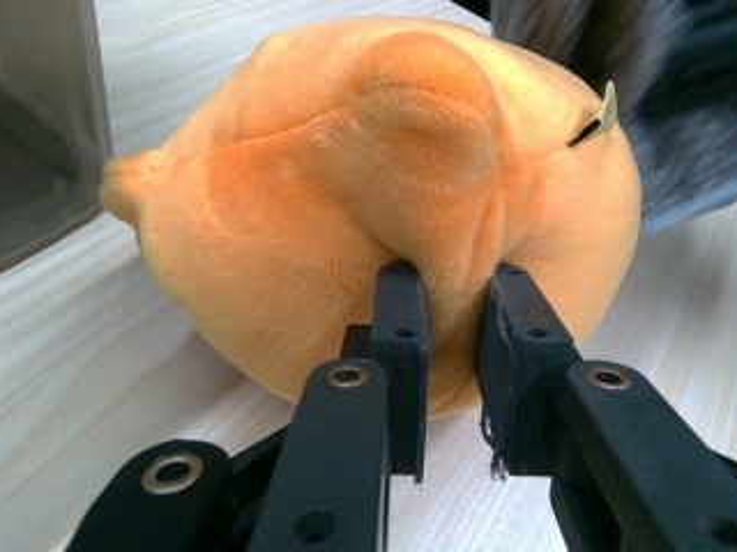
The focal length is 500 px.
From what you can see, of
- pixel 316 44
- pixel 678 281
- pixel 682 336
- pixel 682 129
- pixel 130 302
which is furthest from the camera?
pixel 678 281

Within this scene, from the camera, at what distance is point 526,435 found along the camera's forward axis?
7.8cm

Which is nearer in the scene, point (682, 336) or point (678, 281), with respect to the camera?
point (682, 336)

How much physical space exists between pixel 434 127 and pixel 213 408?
121 mm

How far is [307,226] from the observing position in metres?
0.11

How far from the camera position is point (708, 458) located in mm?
52

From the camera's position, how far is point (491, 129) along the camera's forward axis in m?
0.09

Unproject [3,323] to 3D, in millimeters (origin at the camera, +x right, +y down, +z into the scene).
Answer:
(-118, 15, 171)

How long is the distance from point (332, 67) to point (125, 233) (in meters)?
0.14

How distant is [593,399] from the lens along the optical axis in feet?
0.21

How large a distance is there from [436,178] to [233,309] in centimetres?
5.6

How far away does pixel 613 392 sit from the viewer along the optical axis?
66mm

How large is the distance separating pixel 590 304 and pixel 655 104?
83mm

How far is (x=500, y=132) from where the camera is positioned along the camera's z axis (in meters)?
0.10

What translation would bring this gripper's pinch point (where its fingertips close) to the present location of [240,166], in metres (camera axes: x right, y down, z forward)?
(-0.047, -0.032, 0.001)

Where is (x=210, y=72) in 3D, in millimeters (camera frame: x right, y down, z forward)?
(-85, -110, 276)

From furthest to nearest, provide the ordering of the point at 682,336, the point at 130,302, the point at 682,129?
the point at 682,336, the point at 130,302, the point at 682,129

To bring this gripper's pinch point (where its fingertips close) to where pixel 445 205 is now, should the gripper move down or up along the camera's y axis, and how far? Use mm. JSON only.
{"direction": "up", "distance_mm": 21}

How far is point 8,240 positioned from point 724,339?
30.0cm

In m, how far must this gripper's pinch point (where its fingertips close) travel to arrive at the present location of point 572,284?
0.03

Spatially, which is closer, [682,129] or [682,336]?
[682,129]

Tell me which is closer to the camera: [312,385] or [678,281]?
[312,385]

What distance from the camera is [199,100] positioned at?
26.0cm

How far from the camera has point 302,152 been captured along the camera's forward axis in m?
0.10

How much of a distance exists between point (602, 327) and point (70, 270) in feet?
0.70

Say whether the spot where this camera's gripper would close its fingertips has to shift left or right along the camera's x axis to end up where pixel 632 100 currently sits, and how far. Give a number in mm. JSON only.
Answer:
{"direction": "right", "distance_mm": 71}

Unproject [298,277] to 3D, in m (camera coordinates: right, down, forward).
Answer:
(-0.015, 0.000, 0.109)
